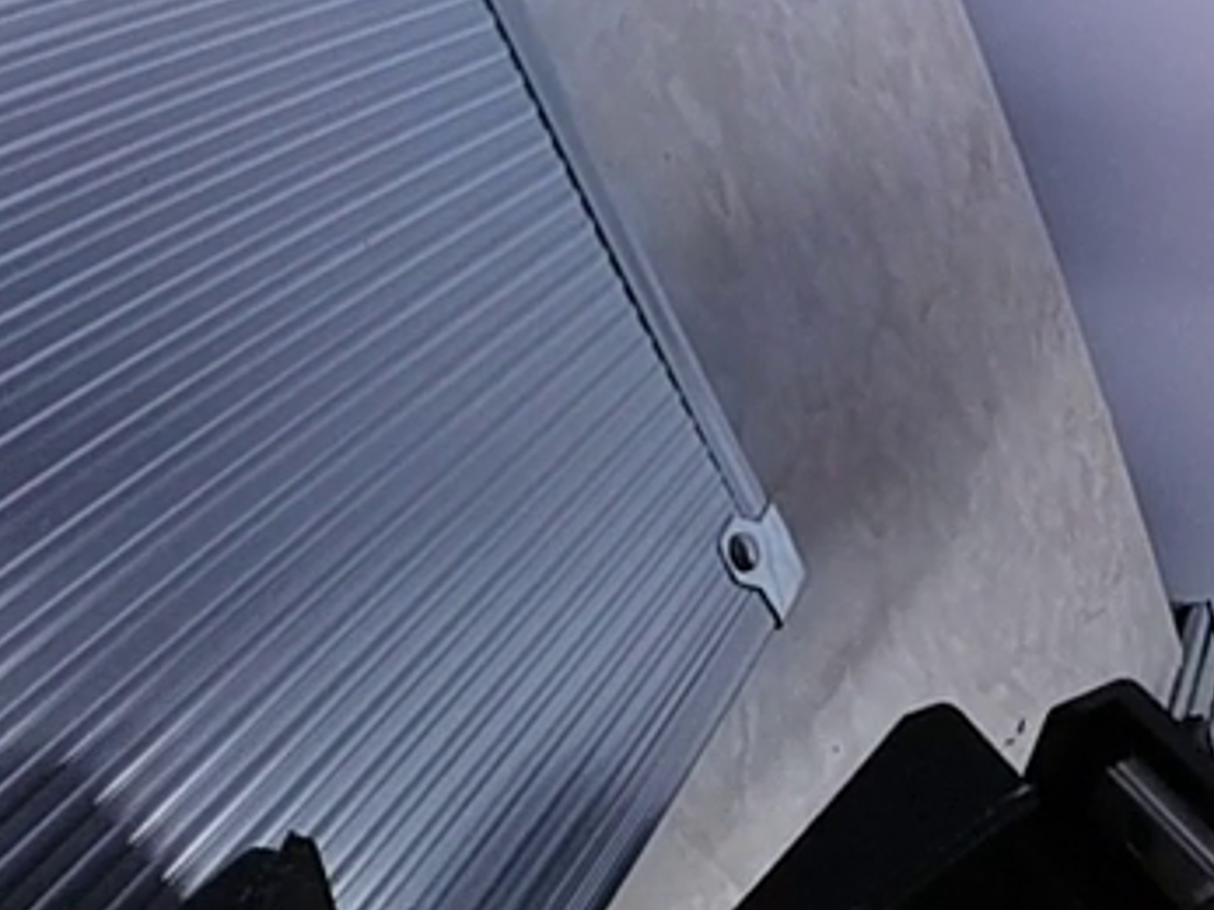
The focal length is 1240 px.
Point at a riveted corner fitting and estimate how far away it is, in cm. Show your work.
Location: (764, 561)
Edge pixels: (742, 521), (789, 615)
Apparent span = √((789 − 742)² + (615 − 521)²) = 105 px
Real span ≈ 1.7 cm
Distance from the camera = focal length × real span / apparent span = 1240 × 1.7 / 105 = 20.1 cm
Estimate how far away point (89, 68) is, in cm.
11.3
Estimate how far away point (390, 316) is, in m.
0.14
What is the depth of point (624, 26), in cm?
33.0
